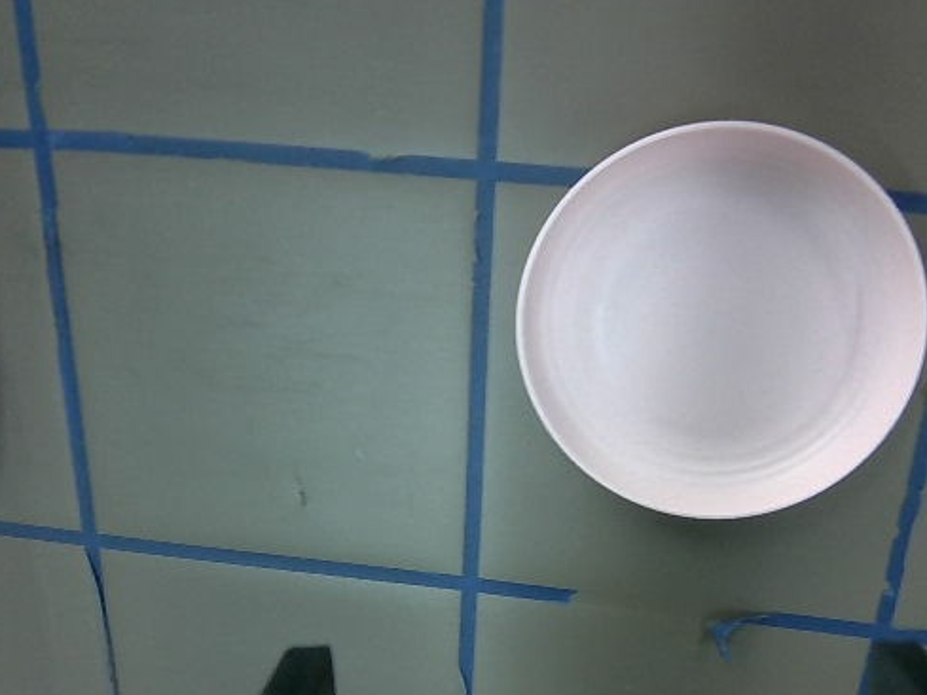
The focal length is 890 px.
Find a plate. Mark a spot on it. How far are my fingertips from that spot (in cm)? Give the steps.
Where the fingertips would meet: pixel (598, 662), depth ≈ 15.9 cm
Plate: pixel (723, 309), depth ≈ 45.0 cm
Ahead = object depth - fingertip depth = 45.0 - 15.9 = 29.1 cm
Right of the fingertips ≈ 8.4 cm
Down from the fingertips ≈ -10.9 cm
Total distance = sqrt(ahead^2 + right^2 + down^2) = sqrt(29.1^2 + 8.4^2 + (-10.9)^2) = 32.2 cm
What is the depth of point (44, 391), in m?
0.516
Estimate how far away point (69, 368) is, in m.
0.510
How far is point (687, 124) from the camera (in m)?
0.427
